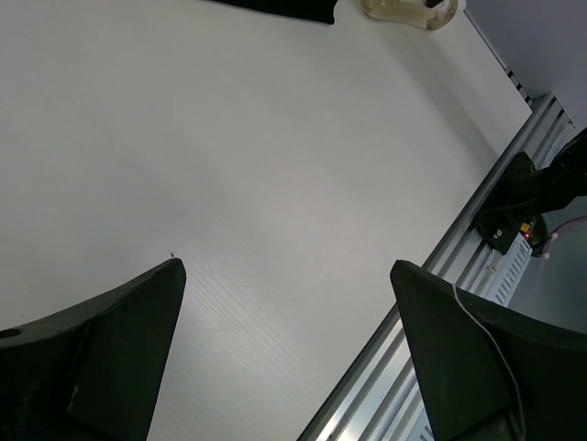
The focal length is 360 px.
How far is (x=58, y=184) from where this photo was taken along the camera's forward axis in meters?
0.29

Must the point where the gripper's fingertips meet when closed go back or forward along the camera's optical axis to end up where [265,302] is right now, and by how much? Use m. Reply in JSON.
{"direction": "forward", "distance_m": 0.200}

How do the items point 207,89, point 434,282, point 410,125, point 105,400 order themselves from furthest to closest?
point 410,125
point 207,89
point 434,282
point 105,400

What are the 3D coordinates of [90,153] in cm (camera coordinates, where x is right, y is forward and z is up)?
(-17.9, 31.0, 6.1)

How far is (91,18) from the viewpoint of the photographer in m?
0.34

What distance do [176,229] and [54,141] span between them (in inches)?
4.87

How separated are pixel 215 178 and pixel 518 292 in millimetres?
466

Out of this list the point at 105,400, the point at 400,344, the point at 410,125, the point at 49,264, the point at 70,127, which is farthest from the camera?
the point at 410,125

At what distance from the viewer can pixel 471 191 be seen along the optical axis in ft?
1.73

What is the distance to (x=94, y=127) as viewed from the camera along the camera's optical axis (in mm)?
316

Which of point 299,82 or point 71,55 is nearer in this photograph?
point 71,55

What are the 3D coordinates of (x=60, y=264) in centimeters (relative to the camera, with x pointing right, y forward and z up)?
(-18.7, 28.1, -3.2)

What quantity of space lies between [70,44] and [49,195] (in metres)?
0.14

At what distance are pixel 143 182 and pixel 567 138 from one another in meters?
0.78

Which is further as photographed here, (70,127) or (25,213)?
(70,127)

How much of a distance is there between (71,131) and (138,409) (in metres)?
0.28

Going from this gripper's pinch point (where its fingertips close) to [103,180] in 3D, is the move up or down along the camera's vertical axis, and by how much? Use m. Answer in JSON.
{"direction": "up", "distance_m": 0.057}

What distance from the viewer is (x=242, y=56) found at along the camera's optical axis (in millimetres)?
403

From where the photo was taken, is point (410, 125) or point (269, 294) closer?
point (269, 294)

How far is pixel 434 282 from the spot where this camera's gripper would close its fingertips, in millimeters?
58

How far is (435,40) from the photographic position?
22.67 inches

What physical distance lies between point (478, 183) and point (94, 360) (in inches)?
22.36

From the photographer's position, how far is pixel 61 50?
31.9 centimetres

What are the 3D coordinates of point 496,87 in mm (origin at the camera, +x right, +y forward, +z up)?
(357, 626, 240)

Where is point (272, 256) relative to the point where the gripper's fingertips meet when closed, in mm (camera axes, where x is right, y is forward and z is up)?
(-20, 214, -14)

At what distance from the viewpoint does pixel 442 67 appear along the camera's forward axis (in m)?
0.57

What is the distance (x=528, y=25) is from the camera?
2.164 feet
